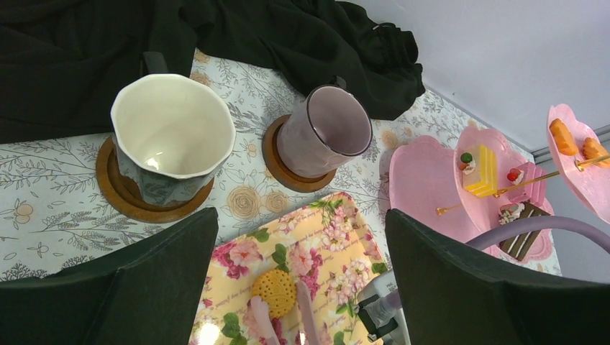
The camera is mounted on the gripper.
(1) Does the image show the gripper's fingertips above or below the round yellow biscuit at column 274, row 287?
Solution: above
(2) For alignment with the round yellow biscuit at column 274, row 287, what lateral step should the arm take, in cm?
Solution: left 3.1
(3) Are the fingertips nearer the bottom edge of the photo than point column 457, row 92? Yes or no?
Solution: yes
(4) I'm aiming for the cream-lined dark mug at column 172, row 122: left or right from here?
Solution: left
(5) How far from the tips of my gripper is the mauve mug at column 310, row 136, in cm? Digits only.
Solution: 18.4
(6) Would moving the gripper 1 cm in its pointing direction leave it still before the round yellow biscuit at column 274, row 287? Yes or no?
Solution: yes
